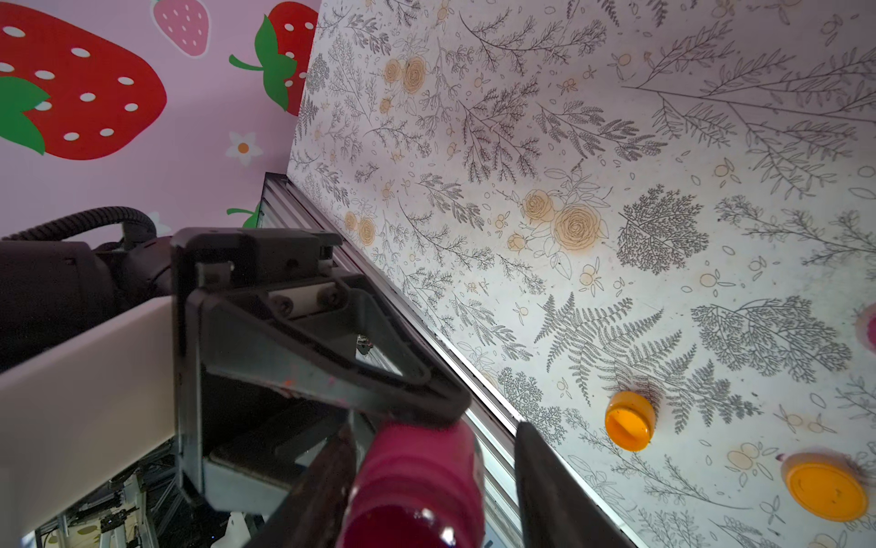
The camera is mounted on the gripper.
<question>A guess about which side of the orange lid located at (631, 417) the pink paint jar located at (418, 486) is on turned out correct. Which side was guessed, right or left?</question>
<answer>Left.</answer>
<question>In 'the pink paint jar is ___ the camera than the orange lid', which phrase, closer to or farther from, would make the sentence wrong?</question>
<answer>Farther from.</answer>
<question>If the photo were rotated 90 degrees clockwise, would the pink paint jar appear below or above the orange lid?</question>
<answer>Above.</answer>
<question>Moving straight at a fixed speed, which of the orange lid or the pink paint jar would take the camera more seconds to touch?</question>
<answer>The orange lid.</answer>
